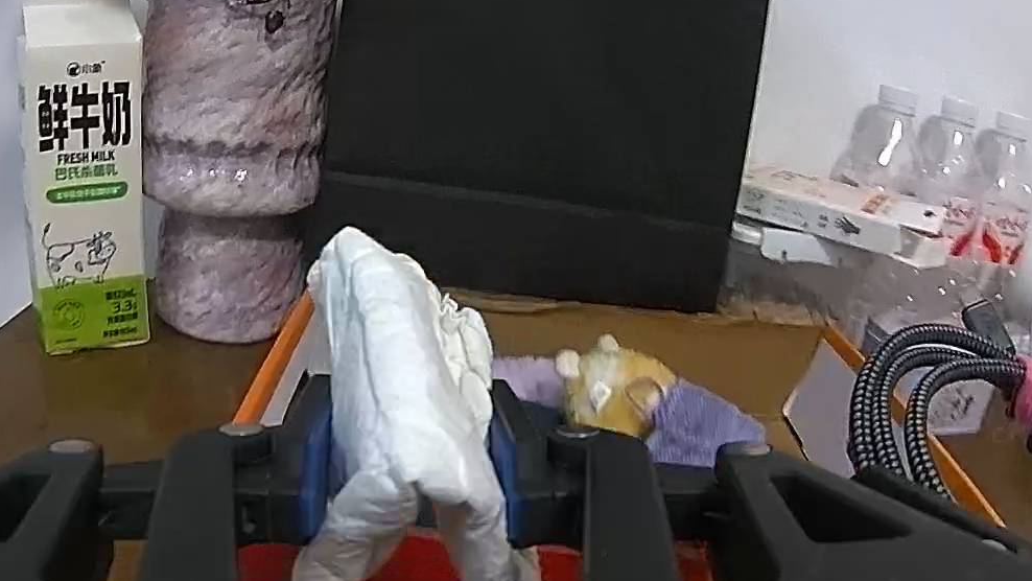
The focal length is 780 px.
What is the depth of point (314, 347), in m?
0.41
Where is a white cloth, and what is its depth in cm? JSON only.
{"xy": [406, 354], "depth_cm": 11.9}
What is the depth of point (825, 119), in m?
0.54
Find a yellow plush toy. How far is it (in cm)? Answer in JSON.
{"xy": [615, 387], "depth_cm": 34.0}
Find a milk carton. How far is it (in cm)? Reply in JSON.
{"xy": [81, 43], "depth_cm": 42.1}
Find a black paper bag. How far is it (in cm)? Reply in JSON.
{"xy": [552, 38], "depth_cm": 44.0}
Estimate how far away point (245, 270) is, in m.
0.50
